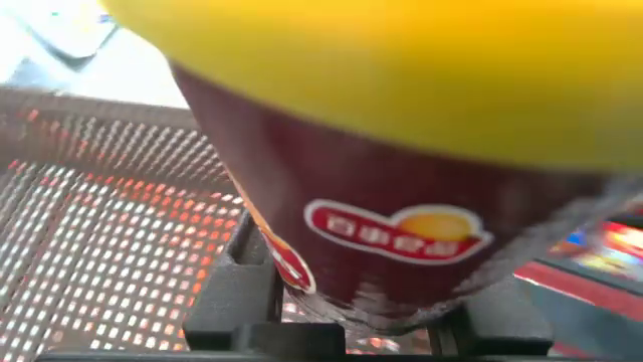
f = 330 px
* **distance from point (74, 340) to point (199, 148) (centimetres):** 18
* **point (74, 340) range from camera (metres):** 0.25
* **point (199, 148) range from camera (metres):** 0.25
